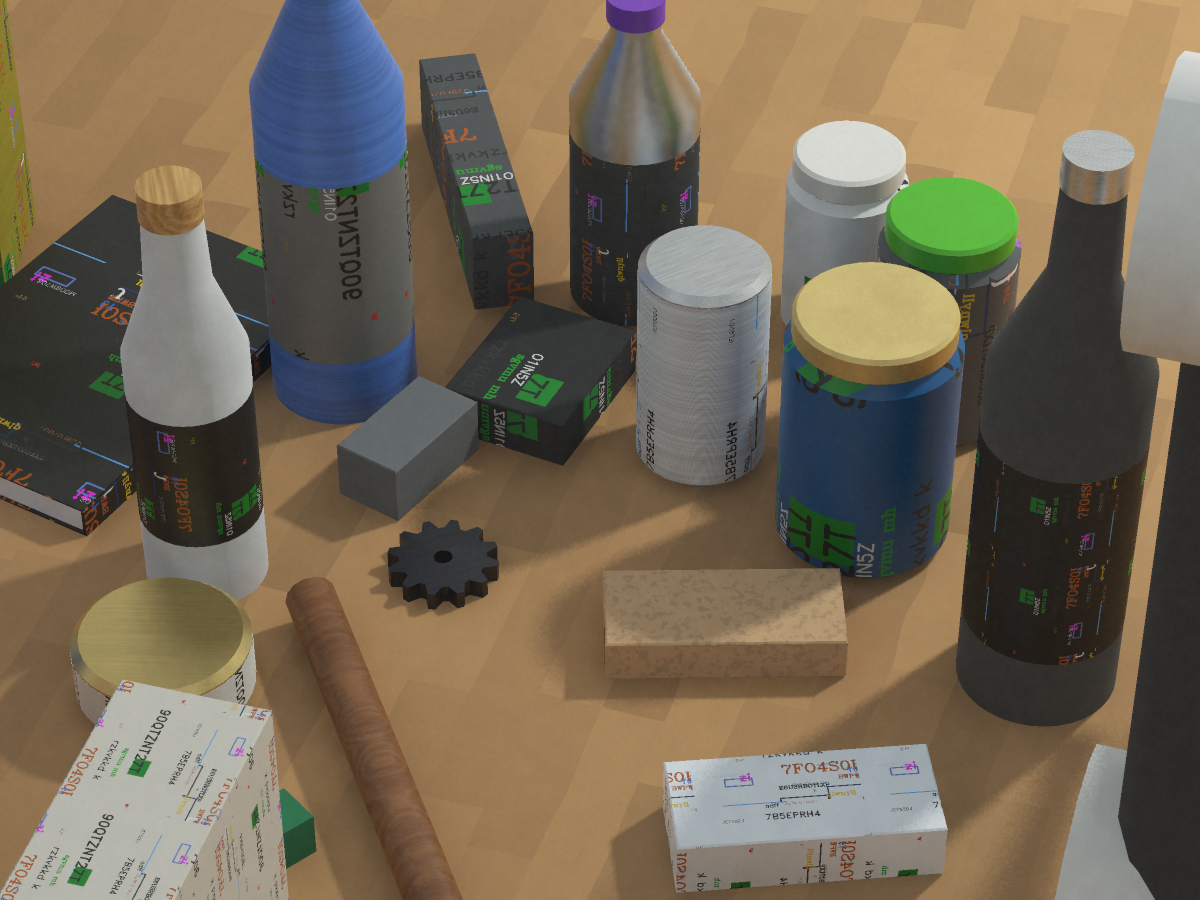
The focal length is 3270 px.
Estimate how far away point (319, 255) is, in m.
1.62
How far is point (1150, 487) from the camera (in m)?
1.66
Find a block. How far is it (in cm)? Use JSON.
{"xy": [408, 448], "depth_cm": 163.0}
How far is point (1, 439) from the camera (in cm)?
166.0
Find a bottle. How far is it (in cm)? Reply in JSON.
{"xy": [1059, 466], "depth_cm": 142.5}
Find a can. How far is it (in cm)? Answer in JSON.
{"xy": [702, 355], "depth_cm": 159.7}
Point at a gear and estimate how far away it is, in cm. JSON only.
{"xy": [443, 564], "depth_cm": 159.8}
